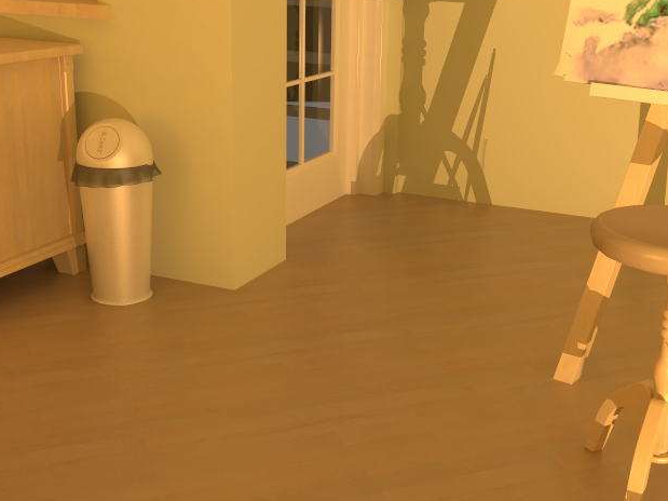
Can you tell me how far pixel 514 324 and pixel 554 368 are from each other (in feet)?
1.00

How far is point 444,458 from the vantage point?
6.64 feet

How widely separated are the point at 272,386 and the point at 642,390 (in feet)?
2.93

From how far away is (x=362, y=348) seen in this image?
257cm

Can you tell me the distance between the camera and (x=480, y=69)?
12.8 ft

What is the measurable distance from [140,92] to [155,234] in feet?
1.47

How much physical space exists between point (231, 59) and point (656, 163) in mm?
1232

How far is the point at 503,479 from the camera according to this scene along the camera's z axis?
194 centimetres

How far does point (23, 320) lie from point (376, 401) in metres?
1.08

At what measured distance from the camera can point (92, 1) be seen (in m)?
3.00

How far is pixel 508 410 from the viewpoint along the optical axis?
2.23 m

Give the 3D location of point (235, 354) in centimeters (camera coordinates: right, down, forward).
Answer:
(-26, 27, 252)

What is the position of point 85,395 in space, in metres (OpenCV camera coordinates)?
(-0.58, 0.34, 2.28)

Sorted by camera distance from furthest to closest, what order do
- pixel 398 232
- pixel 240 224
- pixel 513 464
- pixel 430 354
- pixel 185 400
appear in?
pixel 398 232 → pixel 240 224 → pixel 430 354 → pixel 185 400 → pixel 513 464

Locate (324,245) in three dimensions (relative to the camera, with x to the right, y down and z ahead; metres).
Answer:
(-0.03, -0.02, 3.44)

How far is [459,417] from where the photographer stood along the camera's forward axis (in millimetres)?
2200

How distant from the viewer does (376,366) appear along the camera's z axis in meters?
2.46

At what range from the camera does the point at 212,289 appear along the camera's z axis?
9.78ft

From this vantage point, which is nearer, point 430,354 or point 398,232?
point 430,354

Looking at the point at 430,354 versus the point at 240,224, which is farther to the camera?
the point at 240,224

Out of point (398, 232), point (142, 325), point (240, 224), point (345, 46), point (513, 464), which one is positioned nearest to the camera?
point (513, 464)

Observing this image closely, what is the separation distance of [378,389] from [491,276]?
94 cm

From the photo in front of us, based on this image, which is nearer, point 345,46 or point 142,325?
point 142,325
